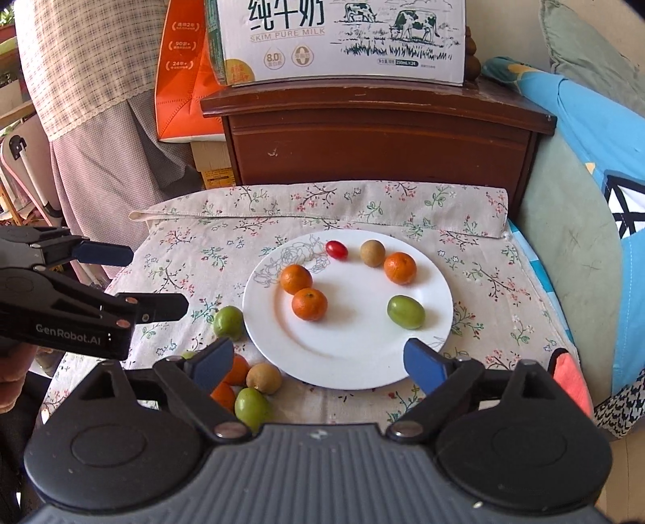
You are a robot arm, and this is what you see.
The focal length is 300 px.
Query: What's the range from the camera to the cherry tomato at column 337, row 249?
Result: 328 mm from the camera.
Query: How much more depth does the green plum at column 406, row 311 have than the loose longan at column 264, row 378?
Result: Just about 35 mm.
Query: distance from the loose longan at column 264, row 378 to point column 247, row 116?
Result: They're about 336 mm apart.
Query: Camera-to-white plate at column 351, row 363 range?
Result: The camera is 237 mm from the white plate at column 351, row 363.
Query: Given 600 mm, is point column 517, row 72 nearer the camera than that?
Result: Yes
Query: What's the depth of point column 212, row 115 in this frame?
Result: Roughly 357 mm.
Query: How far into the scene is point column 217, row 46, counting from the camera?
Result: 338 mm.
Query: Which is farther out, point column 449, row 309 or point column 305, row 254?
Result: Point column 305, row 254 is the farther one.
